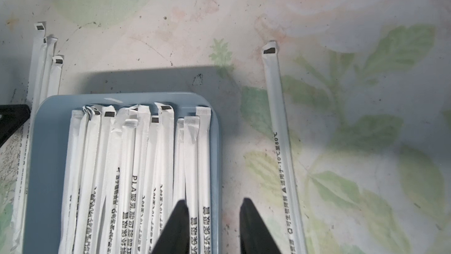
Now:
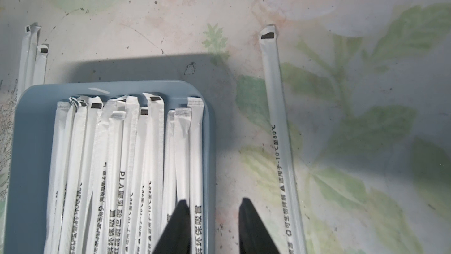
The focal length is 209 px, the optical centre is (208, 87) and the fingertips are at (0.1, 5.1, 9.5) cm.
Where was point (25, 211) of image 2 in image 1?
[42, 214]
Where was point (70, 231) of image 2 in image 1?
[84, 233]
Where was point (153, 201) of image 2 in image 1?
[164, 203]
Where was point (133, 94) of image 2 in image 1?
[145, 103]
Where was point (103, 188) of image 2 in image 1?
[116, 191]
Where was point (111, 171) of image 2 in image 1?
[124, 175]
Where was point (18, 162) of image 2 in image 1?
[35, 168]
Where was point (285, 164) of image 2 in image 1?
[286, 168]
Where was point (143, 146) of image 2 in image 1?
[154, 151]
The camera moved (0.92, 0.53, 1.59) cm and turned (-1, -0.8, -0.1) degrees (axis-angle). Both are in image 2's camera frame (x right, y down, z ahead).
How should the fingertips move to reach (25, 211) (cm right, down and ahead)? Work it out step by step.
Same point in image 1: (42, 214)
Lens distortion: small
Corrected for the turn = (42, 214) rotated by (1, 0.8, 0.1) degrees = (48, 207)
Disparity in x = 48 - 25 = 23 px
Pixels from centre = 48 - 208 = -160 px
Depth = (focal length × move right - pixels from centre × move ahead) / disparity = (209 × 0.92 - (-160) × 1.59) / 23 = (192.28 - (-254.4)) / 23 = 446.68 / 23 = 19.4 cm
Right of the camera ≈ -17.1 cm
Down from the camera ≈ 10.7 cm
From the fingertips = (right, down, depth) - fingertips = (-17.1, 10.7, 19.4) - (0.1, 5.1, 9.5) = (-17.2, 5.6, 9.9) cm
Between the fingers? no
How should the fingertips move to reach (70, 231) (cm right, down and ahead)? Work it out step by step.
Same point in image 1: (84, 233)
Lens distortion: small
Corrected for the turn = (84, 233) rotated by (1, 0.8, 0.1) degrees = (89, 226)
Disparity in x = 89 - 70 = 19 px
Pixels from centre = 89 - 208 = -119 px
Depth = (focal length × move right - pixels from centre × move ahead) / disparity = (209 × 0.92 - (-119) × 1.59) / 19 = (192.28 - (-189.21)) / 19 = 381.49 / 19 = 20.1 cm
Right of the camera ≈ -13.4 cm
Down from the camera ≈ 12.9 cm
From the fingertips = (right, down, depth) - fingertips = (-13.4, 12.9, 20.1) - (0.1, 5.1, 9.5) = (-13.5, 7.8, 10.6) cm
Between the fingers? no
